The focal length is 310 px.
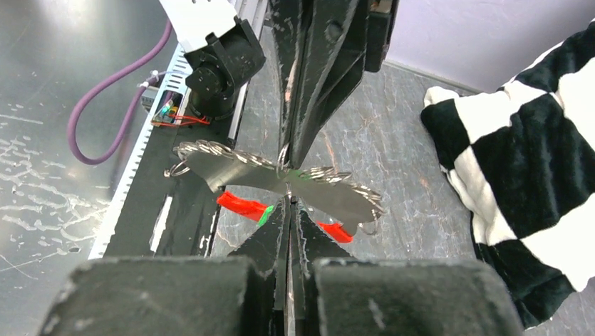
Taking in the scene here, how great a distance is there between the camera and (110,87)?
0.442 metres

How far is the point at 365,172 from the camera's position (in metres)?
0.517

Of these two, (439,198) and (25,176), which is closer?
(25,176)

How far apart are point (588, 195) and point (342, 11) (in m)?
0.467

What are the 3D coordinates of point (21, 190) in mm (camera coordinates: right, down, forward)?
(-322, 26, 352)

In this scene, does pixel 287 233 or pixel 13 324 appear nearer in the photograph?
pixel 287 233

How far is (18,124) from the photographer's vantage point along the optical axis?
1.252 ft

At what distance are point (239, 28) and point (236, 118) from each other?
0.507 feet

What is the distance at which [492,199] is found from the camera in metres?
0.470

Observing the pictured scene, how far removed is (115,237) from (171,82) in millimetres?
249

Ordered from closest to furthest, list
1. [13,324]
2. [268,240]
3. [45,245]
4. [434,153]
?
[268,240], [13,324], [45,245], [434,153]

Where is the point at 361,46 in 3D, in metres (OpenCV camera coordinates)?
(0.037, -0.071, 0.179)

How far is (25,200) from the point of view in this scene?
1.144 feet

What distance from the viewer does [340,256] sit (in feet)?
0.255

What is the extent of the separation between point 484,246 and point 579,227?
122mm

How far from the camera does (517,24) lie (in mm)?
638

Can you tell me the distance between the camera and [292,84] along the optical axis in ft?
0.536

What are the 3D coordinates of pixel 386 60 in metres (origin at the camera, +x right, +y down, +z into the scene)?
(0.201, -0.242, 0.695)

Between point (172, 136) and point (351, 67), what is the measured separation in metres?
0.320

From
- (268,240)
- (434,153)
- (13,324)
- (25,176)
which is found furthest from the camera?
(434,153)

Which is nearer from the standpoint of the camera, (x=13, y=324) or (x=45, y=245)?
(x=13, y=324)

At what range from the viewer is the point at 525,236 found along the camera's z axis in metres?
0.442

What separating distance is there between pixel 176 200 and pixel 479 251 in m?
0.479
